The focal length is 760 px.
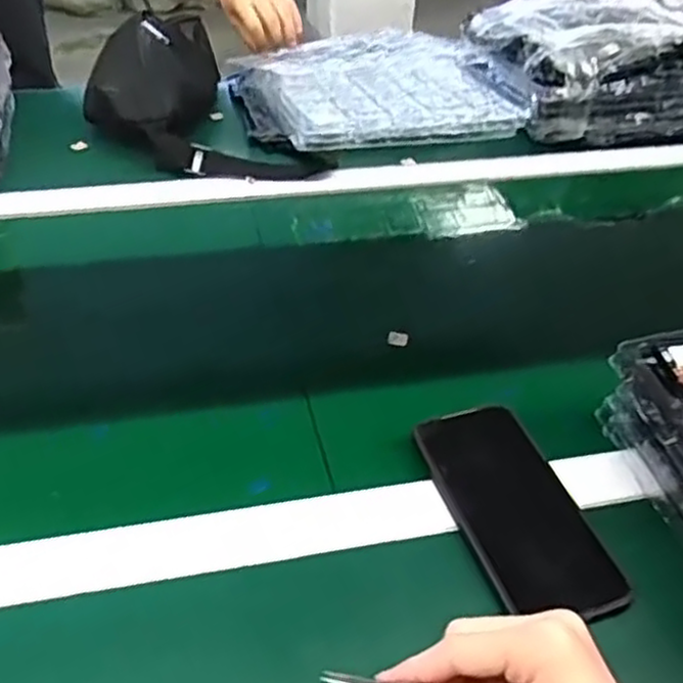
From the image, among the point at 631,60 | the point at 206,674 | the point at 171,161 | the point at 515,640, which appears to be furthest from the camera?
the point at 631,60

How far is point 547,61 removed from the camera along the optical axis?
35.50 inches

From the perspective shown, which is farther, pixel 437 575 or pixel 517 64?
pixel 517 64

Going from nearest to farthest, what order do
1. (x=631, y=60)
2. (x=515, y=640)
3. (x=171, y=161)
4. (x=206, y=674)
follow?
(x=515, y=640) < (x=206, y=674) < (x=171, y=161) < (x=631, y=60)

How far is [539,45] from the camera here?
3.006 ft

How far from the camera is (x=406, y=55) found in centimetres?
100.2

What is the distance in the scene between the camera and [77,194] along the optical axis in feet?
2.670

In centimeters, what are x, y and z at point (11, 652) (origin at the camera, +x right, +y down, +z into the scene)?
(-18.7, 17.6, 42.6)

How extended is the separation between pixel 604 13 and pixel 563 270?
34.0 centimetres

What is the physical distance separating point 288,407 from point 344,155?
38.4 centimetres

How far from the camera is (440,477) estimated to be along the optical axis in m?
0.504

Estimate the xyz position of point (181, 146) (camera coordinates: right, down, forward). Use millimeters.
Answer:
(-174, -212, 816)

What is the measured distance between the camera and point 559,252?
3.535ft

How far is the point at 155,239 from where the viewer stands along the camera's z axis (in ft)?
2.686

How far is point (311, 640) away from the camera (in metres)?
0.461

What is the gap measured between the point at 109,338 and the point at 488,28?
2.953 feet

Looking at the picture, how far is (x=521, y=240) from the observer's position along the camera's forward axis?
1076 mm

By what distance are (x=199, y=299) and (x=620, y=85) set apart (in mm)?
878

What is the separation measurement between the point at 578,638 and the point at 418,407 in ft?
0.829

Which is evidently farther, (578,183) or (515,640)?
(578,183)

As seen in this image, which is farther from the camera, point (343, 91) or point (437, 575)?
point (343, 91)

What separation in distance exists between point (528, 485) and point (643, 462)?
0.087 m

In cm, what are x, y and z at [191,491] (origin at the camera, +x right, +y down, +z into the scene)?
(-12.3, 12.2, 61.8)
